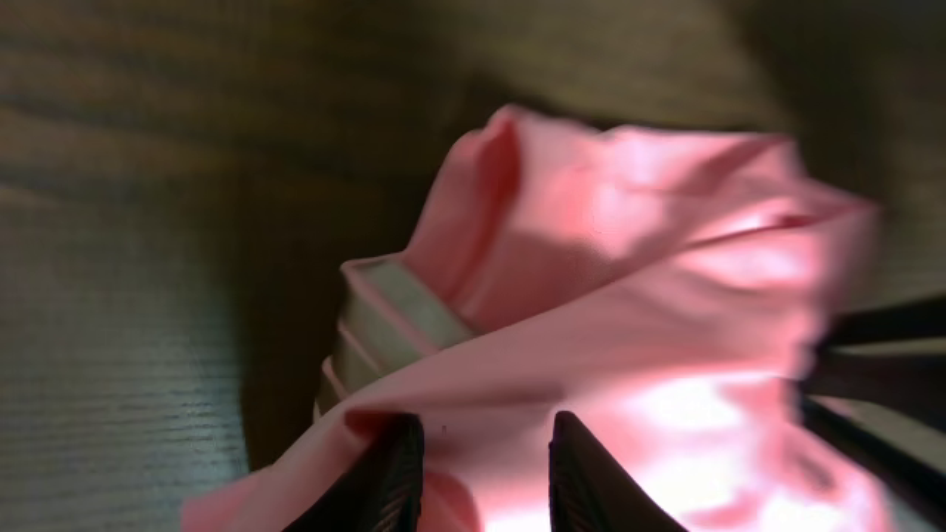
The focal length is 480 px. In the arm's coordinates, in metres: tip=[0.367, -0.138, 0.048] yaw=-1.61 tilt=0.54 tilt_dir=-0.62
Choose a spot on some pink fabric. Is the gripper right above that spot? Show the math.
Pink fabric: at (639, 251)
Where the gripper would land: (416, 374)
Error right in the image: about 0.073 m
Error up in the image: about 0.039 m
Image right, in the arm's axes = (cos(yaw), sin(yaw)) = (cos(-1.61), sin(-1.61)) = (-0.039, -0.999)
Image up, in the arm's axes = (-sin(yaw), cos(yaw)) = (0.999, -0.039)
Move = error right * image right + error up * image up = 0.073 * (-0.039, -0.999) + 0.039 * (0.999, -0.039) = (0.036, -0.074) m
Goal = tip + move = (0.367, -0.138) + (0.036, -0.074) = (0.403, -0.212) m
Length of the move = sqrt(0.036^2 + (-0.074)^2) = 0.082 m
Lined up (within 0.02 m)? 0.082 >= 0.02, so no
